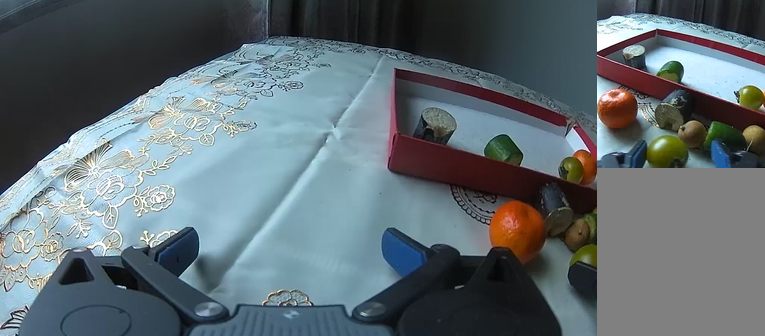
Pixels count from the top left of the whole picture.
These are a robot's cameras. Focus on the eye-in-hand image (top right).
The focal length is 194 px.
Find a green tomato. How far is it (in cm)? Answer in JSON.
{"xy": [667, 155], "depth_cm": 14.3}
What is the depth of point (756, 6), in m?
1.120
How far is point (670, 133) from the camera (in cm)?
20.0
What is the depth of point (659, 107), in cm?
19.7
